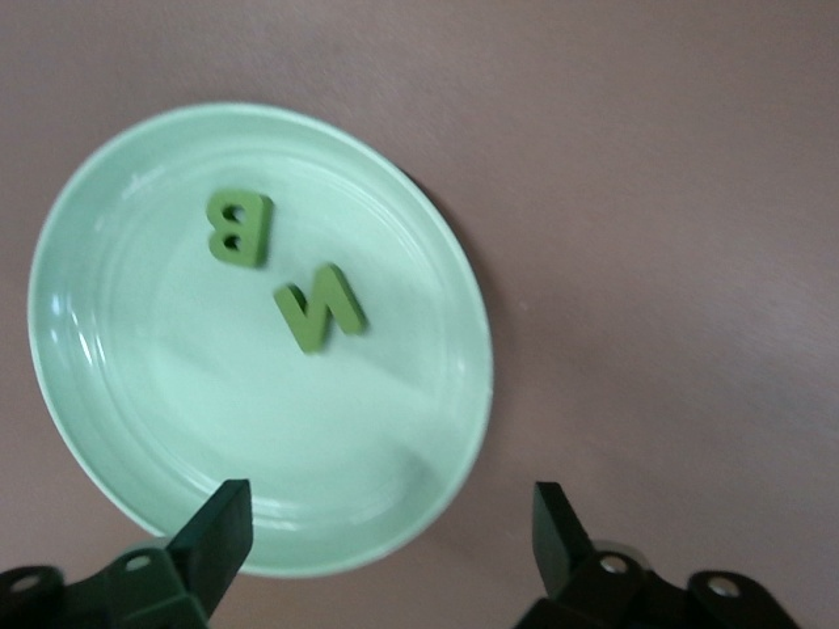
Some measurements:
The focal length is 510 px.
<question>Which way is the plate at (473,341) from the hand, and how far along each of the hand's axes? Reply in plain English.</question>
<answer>29 mm to the right, 51 mm up and 35 mm forward, gripper frame.</answer>
